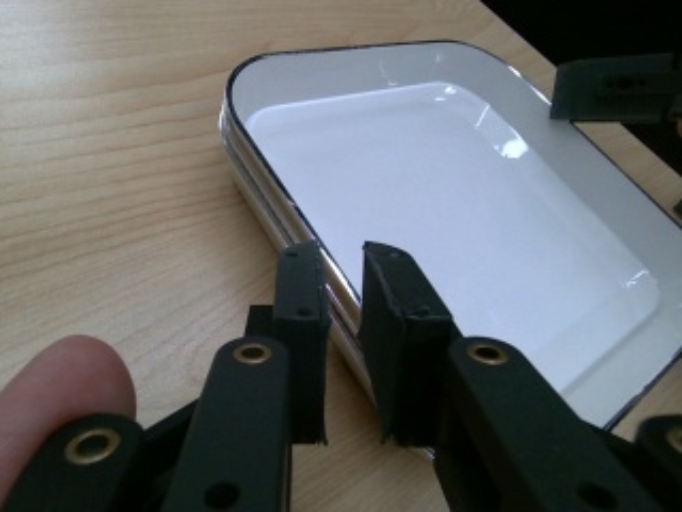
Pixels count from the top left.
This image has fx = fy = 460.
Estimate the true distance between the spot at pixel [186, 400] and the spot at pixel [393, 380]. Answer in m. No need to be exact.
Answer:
Approx. 0.06 metres.
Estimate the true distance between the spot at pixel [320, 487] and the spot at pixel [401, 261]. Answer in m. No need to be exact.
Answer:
Approx. 0.07 metres.
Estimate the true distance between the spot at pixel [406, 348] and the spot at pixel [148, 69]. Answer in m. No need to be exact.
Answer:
Approx. 0.16 metres.
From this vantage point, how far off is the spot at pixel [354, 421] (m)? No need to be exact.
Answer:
Approx. 0.13 metres.
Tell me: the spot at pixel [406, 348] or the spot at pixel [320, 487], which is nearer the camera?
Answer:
The spot at pixel [406, 348].
